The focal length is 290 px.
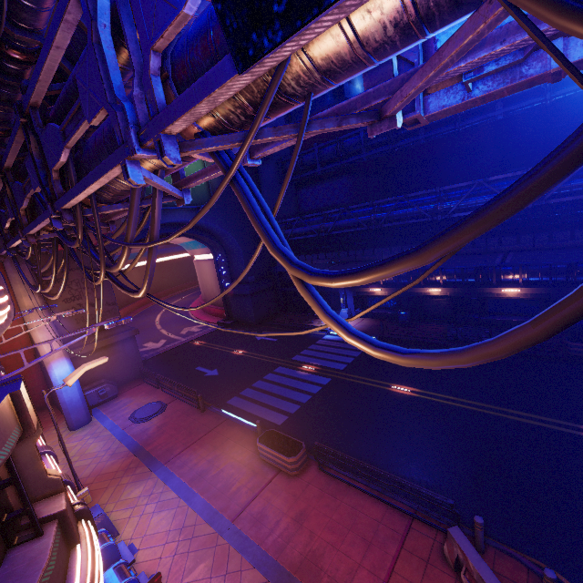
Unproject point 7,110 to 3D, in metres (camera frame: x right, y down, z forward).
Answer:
(-8.43, -5.37, 8.66)

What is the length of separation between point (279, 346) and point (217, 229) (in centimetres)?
1387

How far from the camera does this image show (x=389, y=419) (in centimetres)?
1409

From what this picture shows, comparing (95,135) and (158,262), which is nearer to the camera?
(95,135)

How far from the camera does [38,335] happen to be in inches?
677

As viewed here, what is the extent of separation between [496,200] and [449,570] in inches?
400

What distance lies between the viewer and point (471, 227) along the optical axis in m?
2.32

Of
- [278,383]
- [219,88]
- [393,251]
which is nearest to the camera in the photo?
[219,88]

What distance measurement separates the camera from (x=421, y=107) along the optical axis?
12.7ft

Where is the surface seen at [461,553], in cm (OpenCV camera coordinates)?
(434, 669, 745)

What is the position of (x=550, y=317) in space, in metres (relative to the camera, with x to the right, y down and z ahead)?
(2.07, 0.21, 2.33)

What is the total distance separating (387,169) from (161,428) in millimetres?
34532

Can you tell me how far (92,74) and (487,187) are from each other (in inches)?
881

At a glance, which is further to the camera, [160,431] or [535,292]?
[535,292]

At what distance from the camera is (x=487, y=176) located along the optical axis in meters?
28.4

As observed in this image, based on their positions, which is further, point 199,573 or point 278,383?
point 278,383

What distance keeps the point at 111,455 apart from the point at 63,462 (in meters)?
2.50

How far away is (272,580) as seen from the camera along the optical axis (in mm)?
8148

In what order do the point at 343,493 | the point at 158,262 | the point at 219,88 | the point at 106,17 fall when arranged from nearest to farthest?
1. the point at 219,88
2. the point at 106,17
3. the point at 343,493
4. the point at 158,262

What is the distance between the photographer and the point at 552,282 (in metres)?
19.8

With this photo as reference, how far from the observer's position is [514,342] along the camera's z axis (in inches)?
99.3

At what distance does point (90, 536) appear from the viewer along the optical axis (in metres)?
5.30

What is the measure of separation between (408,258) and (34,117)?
27.5ft
